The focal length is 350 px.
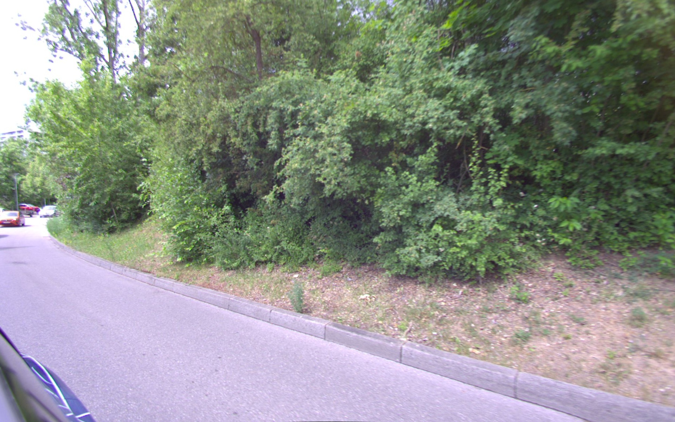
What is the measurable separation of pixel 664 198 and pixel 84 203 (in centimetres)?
1757

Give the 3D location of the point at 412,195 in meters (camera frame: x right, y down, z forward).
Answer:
(1.05, -0.19, 4.60)

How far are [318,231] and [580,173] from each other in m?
3.84

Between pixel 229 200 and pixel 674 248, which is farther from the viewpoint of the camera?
pixel 229 200

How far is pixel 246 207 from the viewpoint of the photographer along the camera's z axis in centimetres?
857

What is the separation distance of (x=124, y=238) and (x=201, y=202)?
291 inches

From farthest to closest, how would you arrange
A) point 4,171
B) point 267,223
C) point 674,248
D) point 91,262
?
point 4,171, point 91,262, point 267,223, point 674,248

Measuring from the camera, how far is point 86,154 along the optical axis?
49.2 ft

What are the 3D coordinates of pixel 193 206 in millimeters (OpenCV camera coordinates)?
(-3100, -74, 7859)

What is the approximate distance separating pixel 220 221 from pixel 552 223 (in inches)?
209

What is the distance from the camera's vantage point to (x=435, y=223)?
4592 millimetres

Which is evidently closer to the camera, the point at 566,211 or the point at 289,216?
the point at 566,211

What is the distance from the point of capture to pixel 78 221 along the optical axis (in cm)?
1757

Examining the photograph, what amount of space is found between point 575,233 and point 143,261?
9.33 metres

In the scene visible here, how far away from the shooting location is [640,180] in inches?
142

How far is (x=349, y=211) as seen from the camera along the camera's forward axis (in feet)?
20.0

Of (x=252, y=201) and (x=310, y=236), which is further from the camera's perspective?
(x=252, y=201)

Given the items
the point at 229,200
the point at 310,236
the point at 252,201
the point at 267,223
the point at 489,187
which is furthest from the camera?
the point at 252,201

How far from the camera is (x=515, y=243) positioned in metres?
4.07

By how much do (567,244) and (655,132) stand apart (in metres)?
1.58

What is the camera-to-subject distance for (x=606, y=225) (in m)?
3.94

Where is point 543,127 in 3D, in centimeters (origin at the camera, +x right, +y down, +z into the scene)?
(269, -102, 446)

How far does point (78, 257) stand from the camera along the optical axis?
40.8 feet
